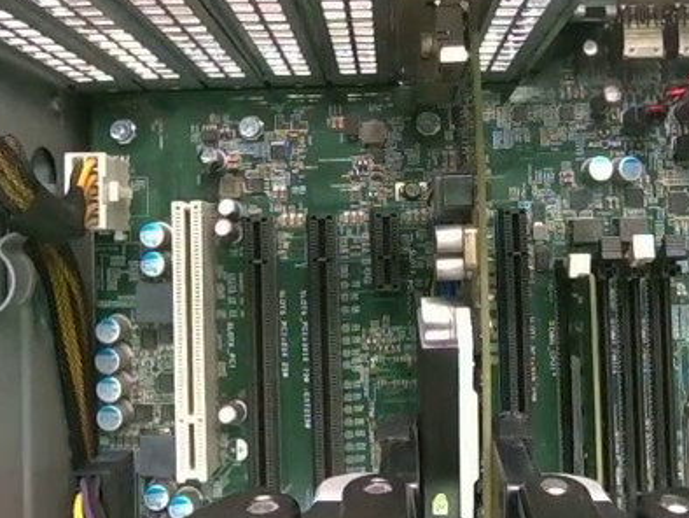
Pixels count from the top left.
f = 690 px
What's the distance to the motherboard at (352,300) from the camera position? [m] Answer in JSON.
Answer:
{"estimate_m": 0.227}
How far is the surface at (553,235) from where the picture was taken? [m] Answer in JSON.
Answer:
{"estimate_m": 0.222}
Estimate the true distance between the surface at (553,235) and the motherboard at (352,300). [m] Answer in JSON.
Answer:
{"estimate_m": 0.070}
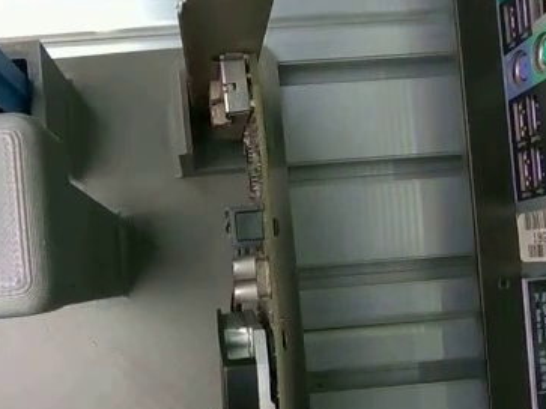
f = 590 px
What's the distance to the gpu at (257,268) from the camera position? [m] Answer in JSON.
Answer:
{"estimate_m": 0.153}
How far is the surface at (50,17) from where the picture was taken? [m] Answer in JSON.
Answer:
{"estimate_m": 0.231}
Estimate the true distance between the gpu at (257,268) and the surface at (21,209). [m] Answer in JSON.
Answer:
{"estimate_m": 0.082}
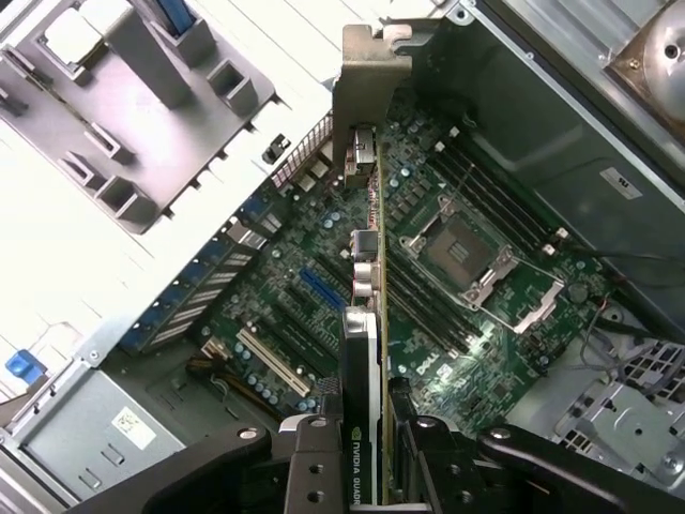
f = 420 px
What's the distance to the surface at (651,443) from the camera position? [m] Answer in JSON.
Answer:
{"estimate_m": 0.337}
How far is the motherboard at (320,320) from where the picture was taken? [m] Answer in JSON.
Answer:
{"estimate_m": 0.407}
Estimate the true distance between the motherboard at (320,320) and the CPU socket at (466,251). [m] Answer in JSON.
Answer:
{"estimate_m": 0.157}
